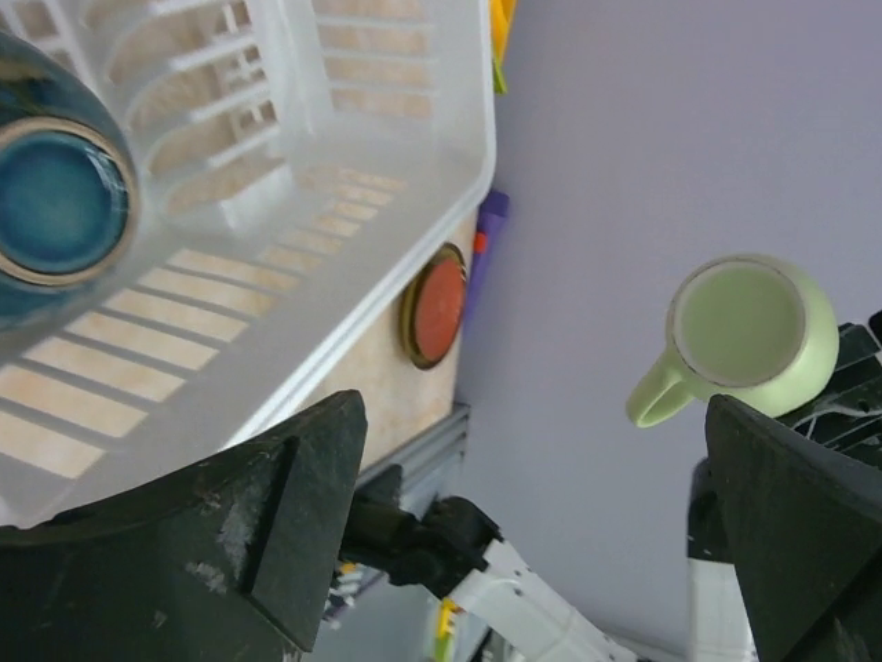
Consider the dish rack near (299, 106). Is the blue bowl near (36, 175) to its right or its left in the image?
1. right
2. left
2
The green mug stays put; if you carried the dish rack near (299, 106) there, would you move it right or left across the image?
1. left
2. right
2
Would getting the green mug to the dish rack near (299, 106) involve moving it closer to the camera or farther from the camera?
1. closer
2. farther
2
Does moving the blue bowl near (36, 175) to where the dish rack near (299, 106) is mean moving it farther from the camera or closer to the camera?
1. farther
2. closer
1
